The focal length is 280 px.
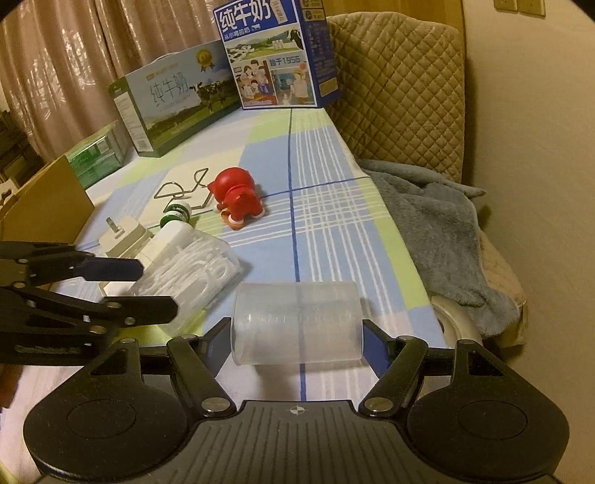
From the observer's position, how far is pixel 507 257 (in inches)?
25.22

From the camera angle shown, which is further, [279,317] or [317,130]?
[317,130]

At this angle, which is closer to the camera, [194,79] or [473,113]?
[194,79]

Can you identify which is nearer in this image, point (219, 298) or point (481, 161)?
point (219, 298)

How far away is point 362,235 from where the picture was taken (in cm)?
23.8

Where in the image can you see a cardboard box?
[40,197]

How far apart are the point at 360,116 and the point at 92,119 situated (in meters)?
1.640

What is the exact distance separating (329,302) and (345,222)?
0.130 meters

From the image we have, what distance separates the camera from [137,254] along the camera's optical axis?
0.843ft

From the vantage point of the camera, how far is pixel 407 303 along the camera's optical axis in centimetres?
18.0

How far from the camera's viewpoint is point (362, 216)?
25.5cm

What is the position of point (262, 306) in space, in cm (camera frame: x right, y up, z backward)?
(-1.8, -2.5, -14.0)

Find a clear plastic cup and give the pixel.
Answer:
[297, 323]

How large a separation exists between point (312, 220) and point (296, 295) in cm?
13.4

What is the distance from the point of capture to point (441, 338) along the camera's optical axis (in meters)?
0.156

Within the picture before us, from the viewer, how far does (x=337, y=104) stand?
22.62 inches

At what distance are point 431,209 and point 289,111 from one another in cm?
37.7

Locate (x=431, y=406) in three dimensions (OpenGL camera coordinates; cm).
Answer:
(3.1, -3.5, -5.3)

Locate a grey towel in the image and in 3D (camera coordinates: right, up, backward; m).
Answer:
(439, 223), at (0.315, 0.074, -0.561)

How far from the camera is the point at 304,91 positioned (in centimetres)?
49.0
